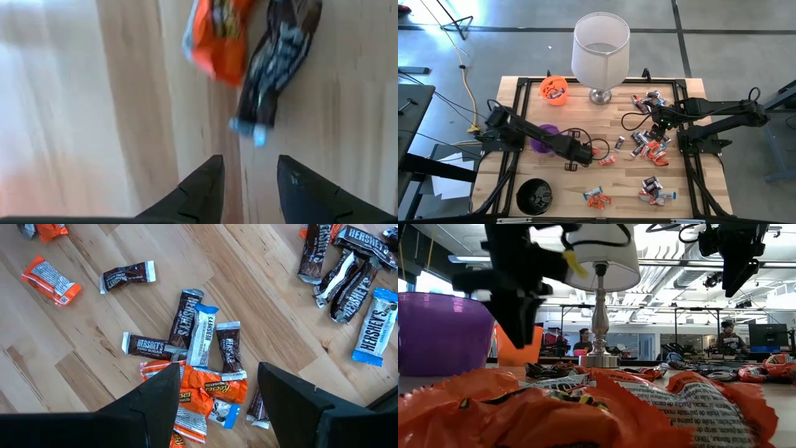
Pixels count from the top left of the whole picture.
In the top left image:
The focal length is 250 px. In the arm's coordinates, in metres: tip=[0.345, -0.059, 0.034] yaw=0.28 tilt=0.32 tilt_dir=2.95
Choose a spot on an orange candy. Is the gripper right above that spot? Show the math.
Orange candy: pixel (219, 28)
Going straight down, the gripper lands at: (266, 144)
Offset right in the picture ≈ -0.024 m
Offset up in the picture ≈ 0.062 m
Picture right, in the arm's axes = (cos(yaw), sin(yaw)) = (cos(0.28), sin(0.28)) = (0.961, 0.276)
Picture up, in the arm's axes = (-sin(yaw), cos(yaw)) = (-0.276, 0.961)
Move = offset right × picture right + offset up × picture up = -0.024 × (0.961, 0.276) + 0.062 × (-0.276, 0.961) = (-0.040, 0.053) m
New position = tip + move = (0.345, -0.059) + (-0.040, 0.053) = (0.305, -0.006) m
Distance to move = √((-0.040)² + 0.053²) = 0.066 m
Lined up (within 0.02 m)? 0.066 ≥ 0.02, so no
